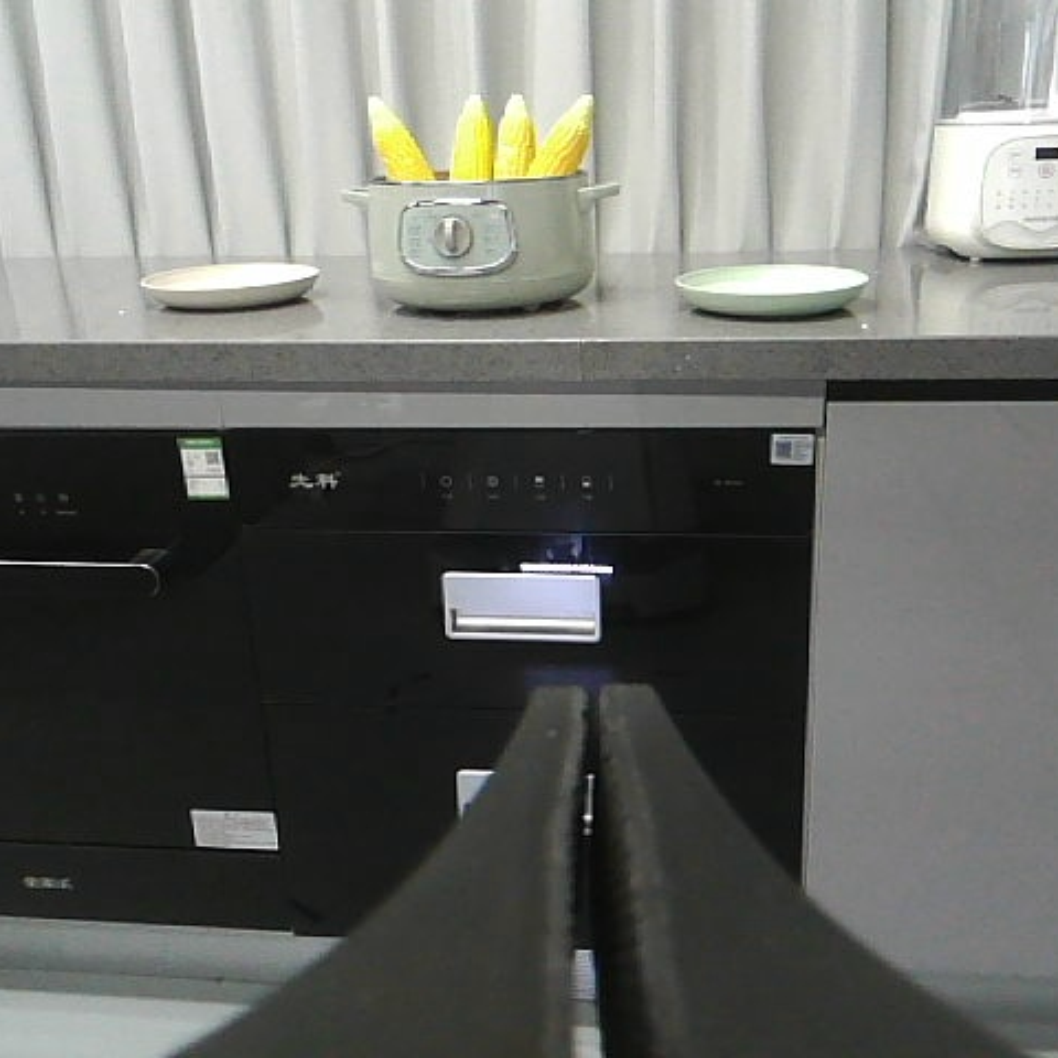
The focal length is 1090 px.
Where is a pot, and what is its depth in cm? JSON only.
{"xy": [455, 243], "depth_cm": 107.7}
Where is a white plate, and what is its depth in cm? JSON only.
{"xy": [234, 296], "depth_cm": 118.9}
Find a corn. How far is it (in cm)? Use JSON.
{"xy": [397, 144], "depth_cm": 117.8}
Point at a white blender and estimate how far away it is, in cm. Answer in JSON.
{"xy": [1019, 164], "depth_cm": 130.9}
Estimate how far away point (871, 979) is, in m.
0.07
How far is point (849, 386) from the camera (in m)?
1.01
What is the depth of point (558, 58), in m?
1.52
